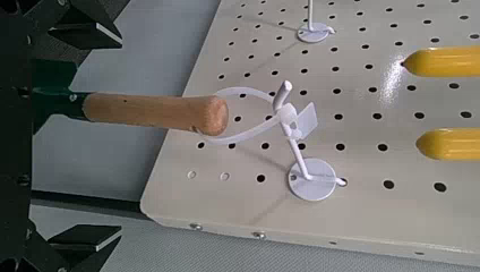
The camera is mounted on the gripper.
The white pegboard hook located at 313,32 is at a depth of 26.5 cm.
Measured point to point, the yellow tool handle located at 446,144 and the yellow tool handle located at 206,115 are 9.3 cm apart.
